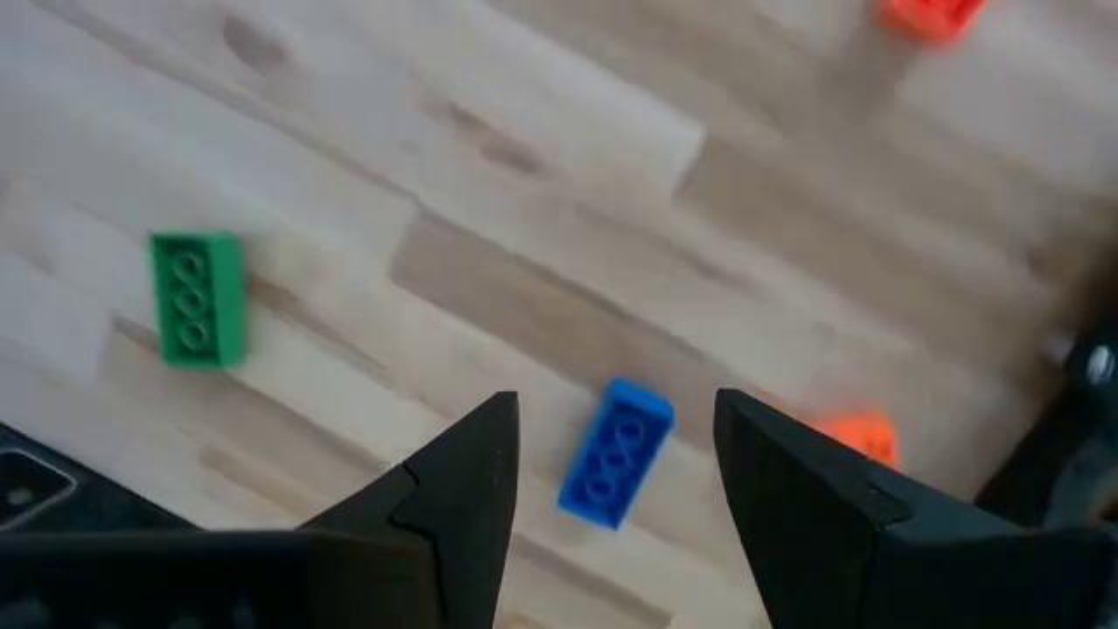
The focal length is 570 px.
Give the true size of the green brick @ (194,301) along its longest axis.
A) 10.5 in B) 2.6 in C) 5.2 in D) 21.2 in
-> B
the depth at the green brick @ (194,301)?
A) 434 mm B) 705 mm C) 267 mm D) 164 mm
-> C
